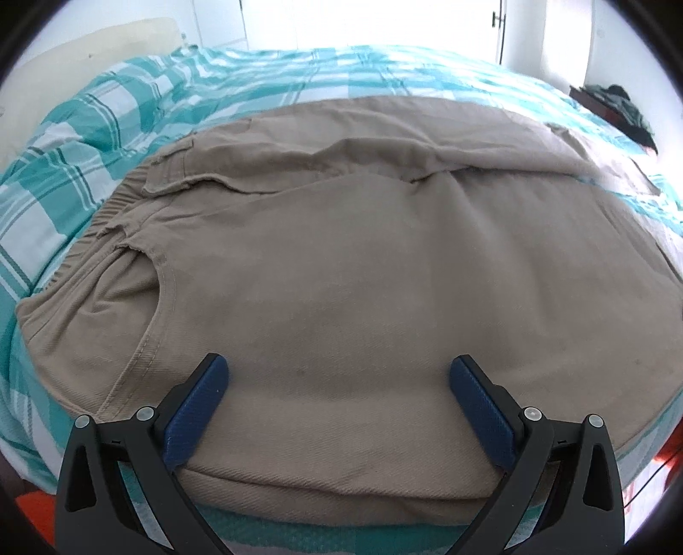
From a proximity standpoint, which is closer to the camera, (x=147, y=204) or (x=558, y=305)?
(x=558, y=305)

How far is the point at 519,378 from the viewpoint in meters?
0.075

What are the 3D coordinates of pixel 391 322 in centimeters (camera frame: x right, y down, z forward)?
(2.1, 1.6, 10.0)

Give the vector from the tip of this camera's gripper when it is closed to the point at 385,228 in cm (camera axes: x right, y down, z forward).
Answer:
(2.6, -6.4, 0.9)

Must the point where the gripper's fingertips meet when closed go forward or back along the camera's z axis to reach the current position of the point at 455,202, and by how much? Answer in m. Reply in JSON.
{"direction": "forward", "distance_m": 0.025}

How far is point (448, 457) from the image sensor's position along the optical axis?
68mm

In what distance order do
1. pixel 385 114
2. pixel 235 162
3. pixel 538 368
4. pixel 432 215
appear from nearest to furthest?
pixel 538 368, pixel 432 215, pixel 235 162, pixel 385 114

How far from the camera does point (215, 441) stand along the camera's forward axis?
7.4cm

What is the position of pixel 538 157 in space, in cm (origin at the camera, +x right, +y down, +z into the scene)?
(20.6, -12.8, 19.0)

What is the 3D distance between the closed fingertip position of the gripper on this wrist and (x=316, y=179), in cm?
11.4

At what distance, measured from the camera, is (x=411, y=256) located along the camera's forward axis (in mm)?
124

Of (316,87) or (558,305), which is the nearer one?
(558,305)

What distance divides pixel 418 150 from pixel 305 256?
0.134 meters

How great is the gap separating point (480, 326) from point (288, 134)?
22.3 cm

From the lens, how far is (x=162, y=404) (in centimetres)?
6.4

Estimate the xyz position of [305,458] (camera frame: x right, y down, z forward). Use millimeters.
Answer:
(-11, 58, 72)

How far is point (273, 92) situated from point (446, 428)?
51.4 centimetres

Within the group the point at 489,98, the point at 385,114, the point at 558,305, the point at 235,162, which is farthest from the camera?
the point at 489,98

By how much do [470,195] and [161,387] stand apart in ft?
0.697

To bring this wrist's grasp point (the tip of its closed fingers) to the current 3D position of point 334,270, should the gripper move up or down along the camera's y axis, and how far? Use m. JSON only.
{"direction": "up", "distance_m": 0.040}

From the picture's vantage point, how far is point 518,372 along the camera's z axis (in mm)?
77

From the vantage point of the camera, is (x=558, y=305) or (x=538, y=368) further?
(x=558, y=305)

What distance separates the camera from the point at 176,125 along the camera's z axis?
14.41 inches

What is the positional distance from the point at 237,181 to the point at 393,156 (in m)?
0.120

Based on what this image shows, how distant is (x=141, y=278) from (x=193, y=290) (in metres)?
0.033

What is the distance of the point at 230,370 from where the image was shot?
0.096 m

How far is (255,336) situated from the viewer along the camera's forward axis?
100 millimetres
